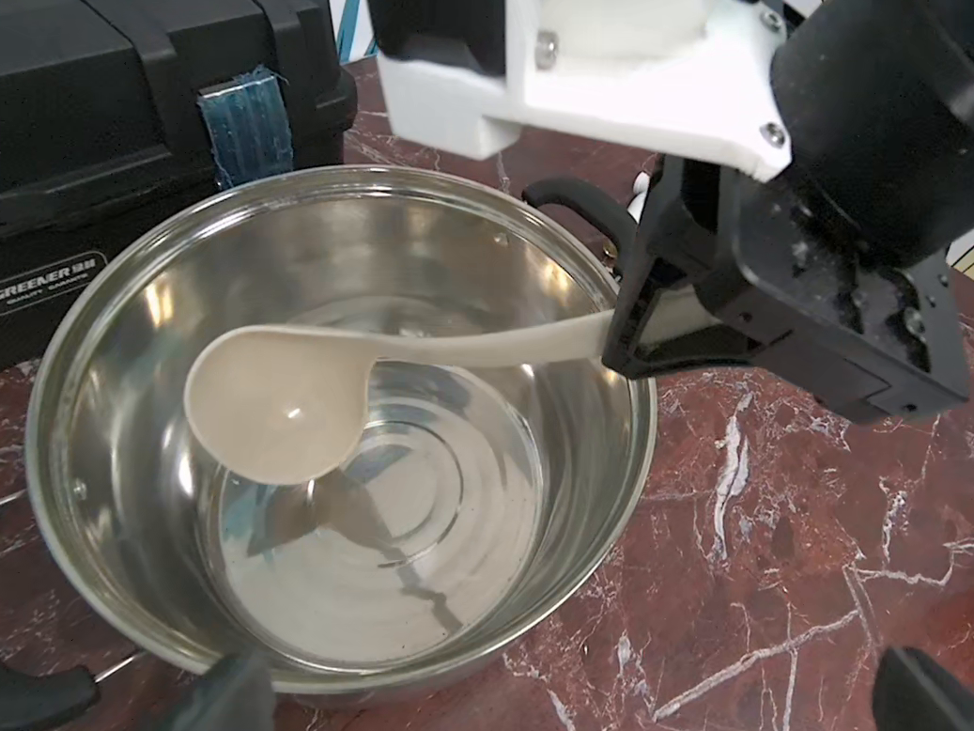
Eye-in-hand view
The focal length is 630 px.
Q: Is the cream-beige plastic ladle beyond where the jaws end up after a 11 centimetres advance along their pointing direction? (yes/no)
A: yes
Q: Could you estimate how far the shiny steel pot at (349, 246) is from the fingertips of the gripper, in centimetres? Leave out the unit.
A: 32.2
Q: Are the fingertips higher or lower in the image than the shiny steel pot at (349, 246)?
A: lower
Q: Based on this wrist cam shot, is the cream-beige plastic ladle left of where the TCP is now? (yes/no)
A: yes
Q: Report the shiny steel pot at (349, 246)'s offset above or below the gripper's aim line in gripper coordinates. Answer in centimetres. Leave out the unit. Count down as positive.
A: 4.6
